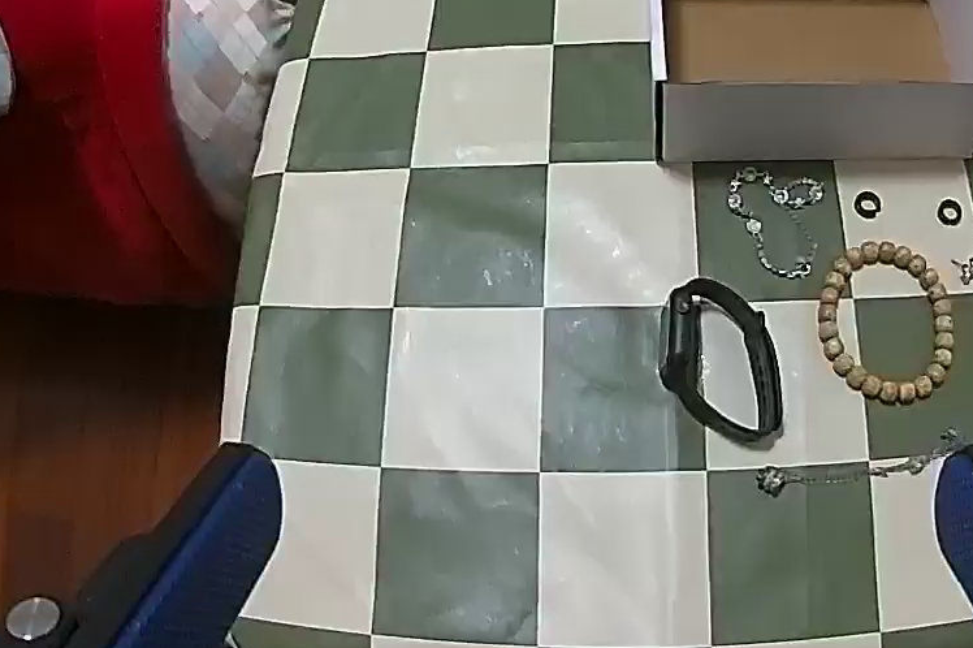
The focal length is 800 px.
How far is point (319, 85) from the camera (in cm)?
43.9
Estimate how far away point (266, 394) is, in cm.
35.7
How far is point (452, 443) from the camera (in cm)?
34.4
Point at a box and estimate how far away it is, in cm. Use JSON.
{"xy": [809, 34], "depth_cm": 43.3}
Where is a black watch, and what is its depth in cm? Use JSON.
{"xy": [679, 316], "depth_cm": 33.4}
